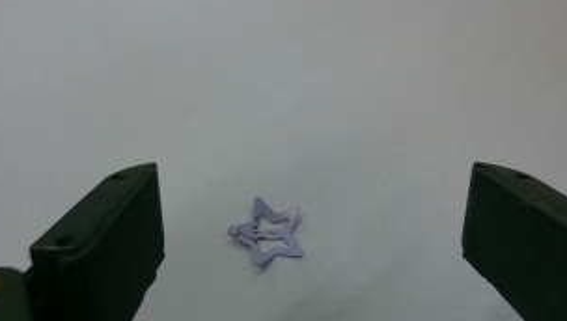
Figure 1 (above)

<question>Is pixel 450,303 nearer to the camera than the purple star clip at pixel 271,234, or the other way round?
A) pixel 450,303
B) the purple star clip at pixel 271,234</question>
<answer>A) pixel 450,303</answer>
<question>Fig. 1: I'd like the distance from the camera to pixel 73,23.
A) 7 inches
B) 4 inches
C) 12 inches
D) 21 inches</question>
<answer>C) 12 inches</answer>
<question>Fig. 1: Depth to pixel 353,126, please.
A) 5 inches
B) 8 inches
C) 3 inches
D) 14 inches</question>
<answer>B) 8 inches</answer>
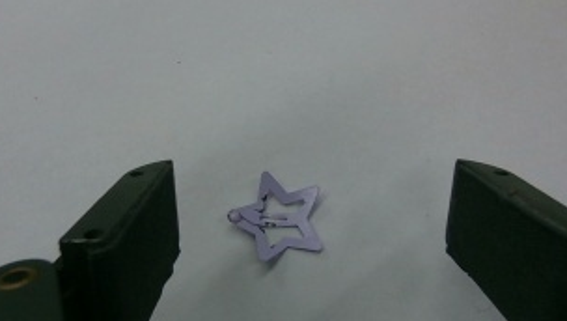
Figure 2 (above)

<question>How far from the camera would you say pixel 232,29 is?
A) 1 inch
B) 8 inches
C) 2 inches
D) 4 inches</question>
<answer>B) 8 inches</answer>
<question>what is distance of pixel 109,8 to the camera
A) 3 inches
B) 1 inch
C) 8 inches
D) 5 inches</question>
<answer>C) 8 inches</answer>
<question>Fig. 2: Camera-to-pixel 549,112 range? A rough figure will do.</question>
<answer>6 inches</answer>
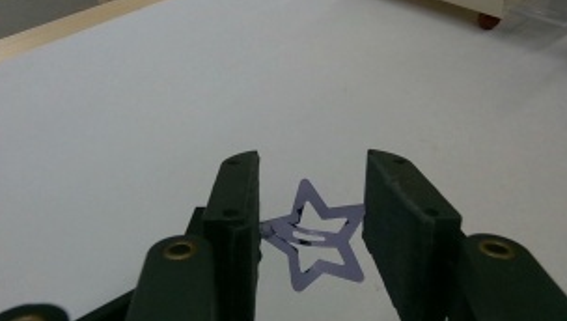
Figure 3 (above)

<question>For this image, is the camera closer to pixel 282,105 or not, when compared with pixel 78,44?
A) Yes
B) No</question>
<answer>A) Yes</answer>
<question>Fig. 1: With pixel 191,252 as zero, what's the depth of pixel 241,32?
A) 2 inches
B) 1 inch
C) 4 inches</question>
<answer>C) 4 inches</answer>
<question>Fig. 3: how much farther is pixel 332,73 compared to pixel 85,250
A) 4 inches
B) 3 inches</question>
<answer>A) 4 inches</answer>
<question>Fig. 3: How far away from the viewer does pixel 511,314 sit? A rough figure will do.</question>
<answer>2 inches</answer>
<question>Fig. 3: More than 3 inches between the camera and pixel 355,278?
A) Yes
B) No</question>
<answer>A) Yes</answer>
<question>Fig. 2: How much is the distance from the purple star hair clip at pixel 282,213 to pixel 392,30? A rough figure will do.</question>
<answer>4 inches</answer>
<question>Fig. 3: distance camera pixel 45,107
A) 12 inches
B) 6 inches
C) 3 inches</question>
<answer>A) 12 inches</answer>
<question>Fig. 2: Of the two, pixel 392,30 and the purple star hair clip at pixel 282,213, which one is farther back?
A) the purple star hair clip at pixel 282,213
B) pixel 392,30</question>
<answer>B) pixel 392,30</answer>
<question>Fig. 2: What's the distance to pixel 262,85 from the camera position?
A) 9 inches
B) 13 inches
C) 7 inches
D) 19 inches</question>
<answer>C) 7 inches</answer>
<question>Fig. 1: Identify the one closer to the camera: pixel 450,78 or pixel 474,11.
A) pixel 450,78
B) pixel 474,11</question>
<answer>A) pixel 450,78</answer>
